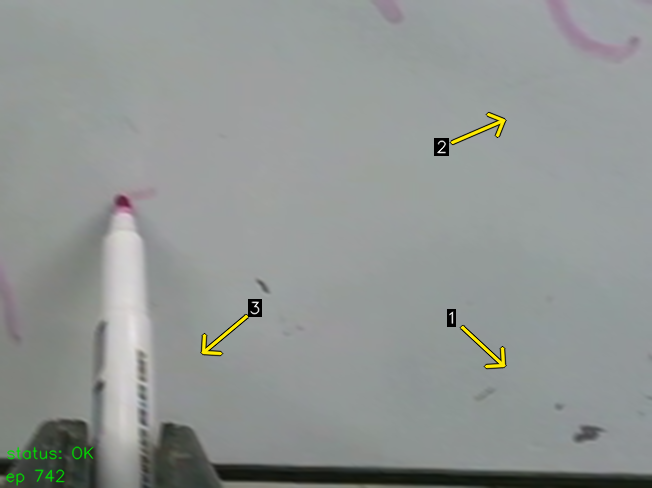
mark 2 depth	7.4 inches
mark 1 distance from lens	8.8 inches
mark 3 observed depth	8.3 inches
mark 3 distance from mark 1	2.7 inches
